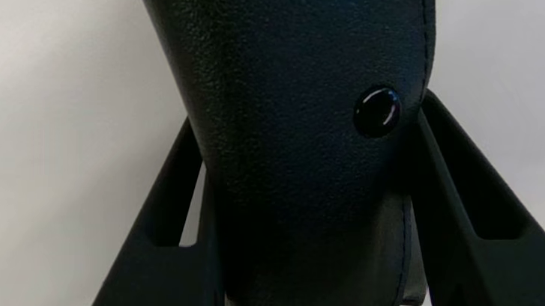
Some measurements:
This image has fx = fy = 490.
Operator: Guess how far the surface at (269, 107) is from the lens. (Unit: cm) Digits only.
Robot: 9.3
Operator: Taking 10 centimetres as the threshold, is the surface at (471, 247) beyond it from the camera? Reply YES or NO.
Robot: NO
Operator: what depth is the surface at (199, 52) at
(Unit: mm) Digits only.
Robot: 88
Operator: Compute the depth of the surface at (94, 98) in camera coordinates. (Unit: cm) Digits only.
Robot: 13.4
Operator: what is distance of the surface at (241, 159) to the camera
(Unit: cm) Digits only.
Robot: 9.8
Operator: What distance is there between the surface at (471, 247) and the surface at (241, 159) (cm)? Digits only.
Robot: 4.5
